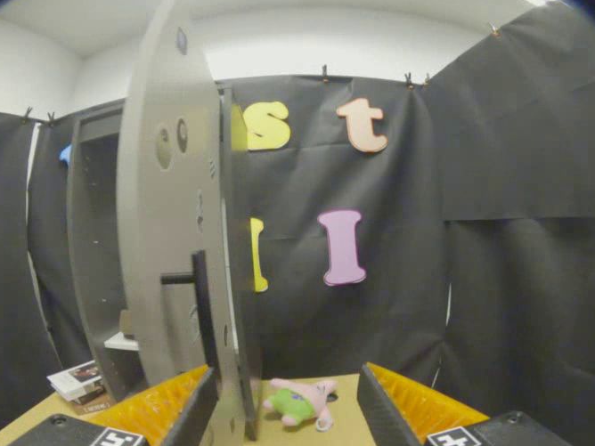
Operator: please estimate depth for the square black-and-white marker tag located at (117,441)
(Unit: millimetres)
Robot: around 55 mm
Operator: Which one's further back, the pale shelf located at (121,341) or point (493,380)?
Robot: point (493,380)
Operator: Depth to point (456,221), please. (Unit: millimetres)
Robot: around 1474 mm
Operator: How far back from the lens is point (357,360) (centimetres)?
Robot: around 154.3 cm
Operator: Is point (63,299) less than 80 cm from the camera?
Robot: no
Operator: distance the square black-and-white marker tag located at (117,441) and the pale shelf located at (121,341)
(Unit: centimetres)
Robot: around 82.0 cm
